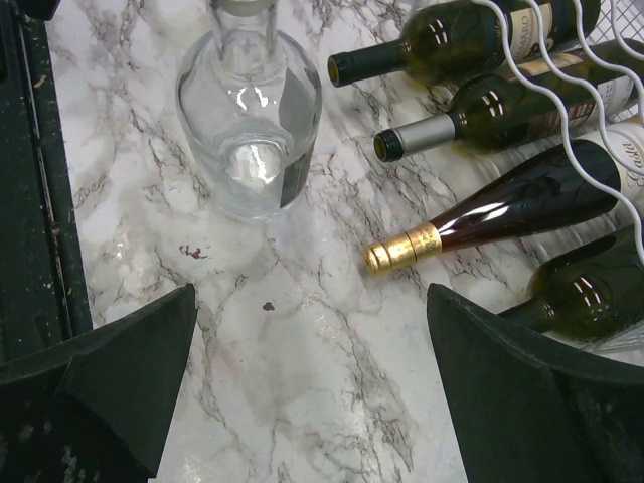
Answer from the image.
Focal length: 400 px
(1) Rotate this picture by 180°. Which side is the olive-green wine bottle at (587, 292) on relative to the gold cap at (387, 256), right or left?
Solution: left
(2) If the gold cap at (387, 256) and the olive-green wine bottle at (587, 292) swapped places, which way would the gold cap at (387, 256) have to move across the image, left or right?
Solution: right
